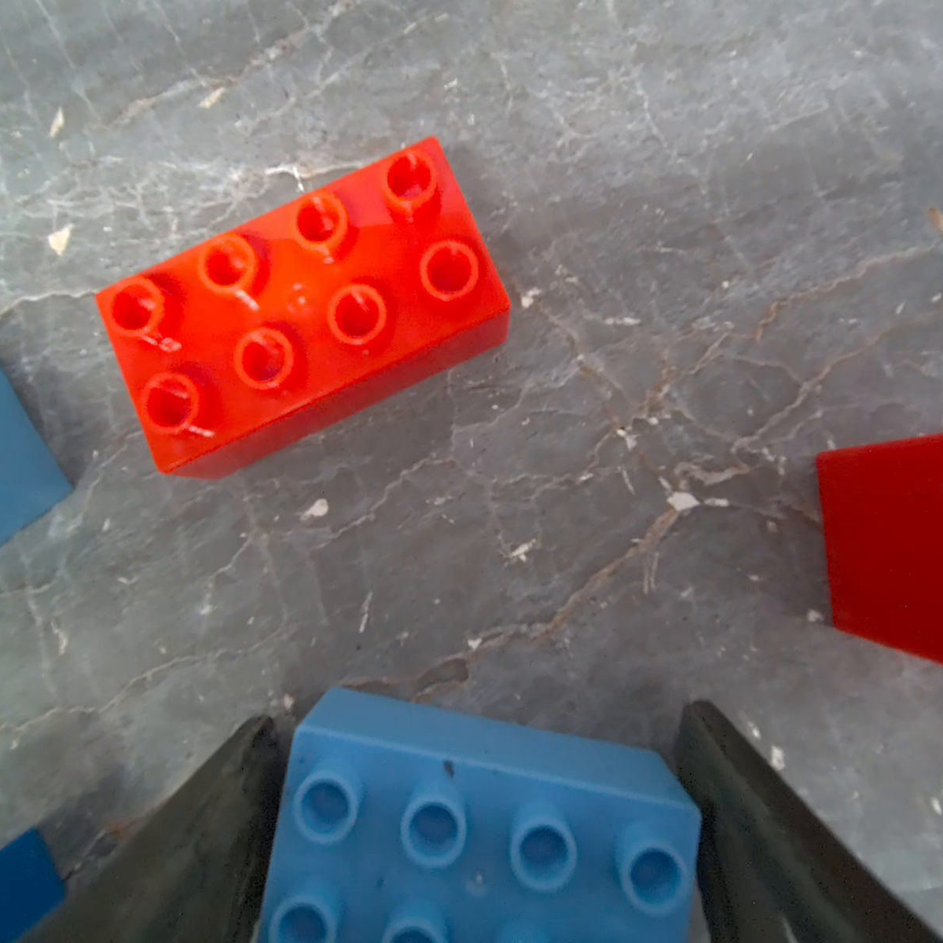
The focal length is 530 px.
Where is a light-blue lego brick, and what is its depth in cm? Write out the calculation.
Location: (464, 830)
Endpoints: (280, 813), (695, 854)
Apparent size = sqrt((695 - 280)^2 + (854 - 813)^2) = 417 px
Actual size: about 6.2 cm
Distance from the camera = focal length * actual size / apparent size = 530 * 6.2 / 417 = 7.9 cm
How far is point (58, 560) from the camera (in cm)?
10.4
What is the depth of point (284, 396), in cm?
8.7
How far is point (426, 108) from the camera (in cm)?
11.1
